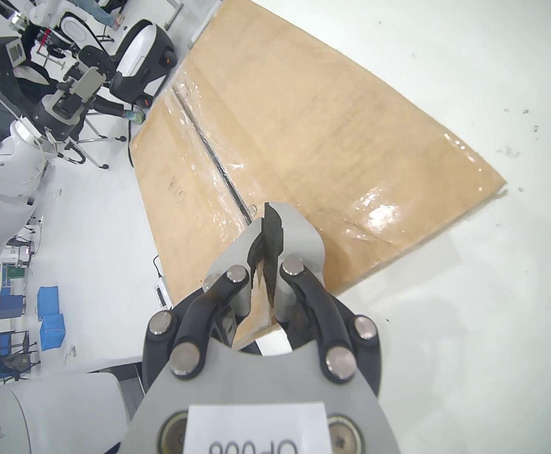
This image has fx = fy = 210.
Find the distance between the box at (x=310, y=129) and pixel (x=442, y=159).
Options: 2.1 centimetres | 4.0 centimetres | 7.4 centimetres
7.4 centimetres

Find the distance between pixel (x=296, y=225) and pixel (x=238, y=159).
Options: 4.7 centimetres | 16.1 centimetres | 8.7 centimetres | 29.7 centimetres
8.7 centimetres

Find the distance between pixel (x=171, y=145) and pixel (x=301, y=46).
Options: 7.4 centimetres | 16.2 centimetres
16.2 centimetres

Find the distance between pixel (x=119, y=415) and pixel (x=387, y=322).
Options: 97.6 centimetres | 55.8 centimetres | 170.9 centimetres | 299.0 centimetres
55.8 centimetres

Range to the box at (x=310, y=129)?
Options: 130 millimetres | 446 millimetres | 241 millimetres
130 millimetres

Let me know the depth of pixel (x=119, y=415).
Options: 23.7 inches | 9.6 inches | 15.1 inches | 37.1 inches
15.1 inches

